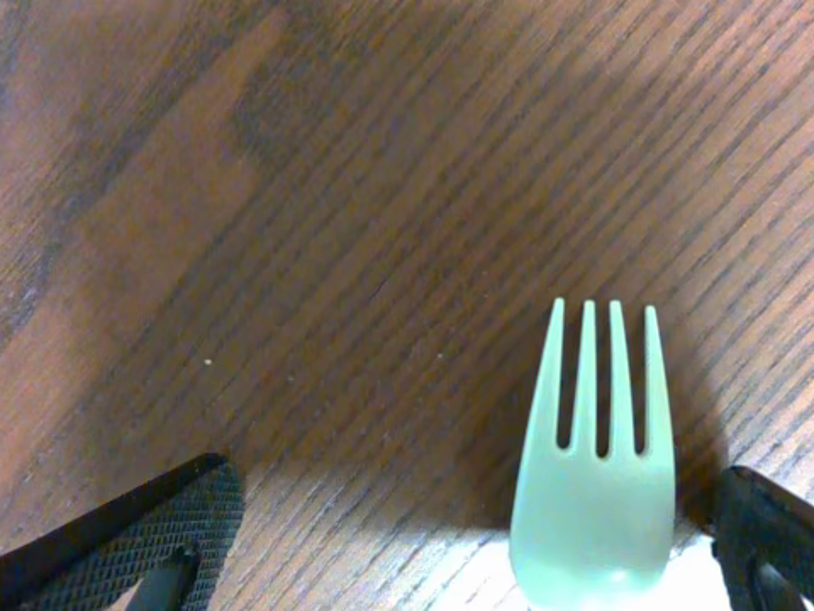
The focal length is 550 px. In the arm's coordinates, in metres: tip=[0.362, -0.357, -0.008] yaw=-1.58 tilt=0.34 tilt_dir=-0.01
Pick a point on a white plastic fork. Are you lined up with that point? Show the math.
White plastic fork: at (596, 501)
Spot straight below the gripper: (470, 503)
Gap right in the image ≈ 0.020 m
Gap up in the image ≈ 0.005 m
Image right, in the arm's axes = (cos(yaw), sin(yaw)) = (cos(-1.58), sin(-1.58)) = (-0.009, -1.000)
Image up, in the arm's axes = (-sin(yaw), cos(yaw)) = (1.000, -0.009)
Move = gap right · image right + gap up · image up = 0.020 · (-0.009, -1.000) + 0.005 · (1.000, -0.009) = (0.005, -0.020) m
Target = tip + move = (0.362, -0.357) + (0.005, -0.020) = (0.367, -0.377) m
Length of the move = √(0.005² + (-0.020)²) = 0.021 m
Lined up (within 0.02 m)? 0.021 ≥ 0.02, so no
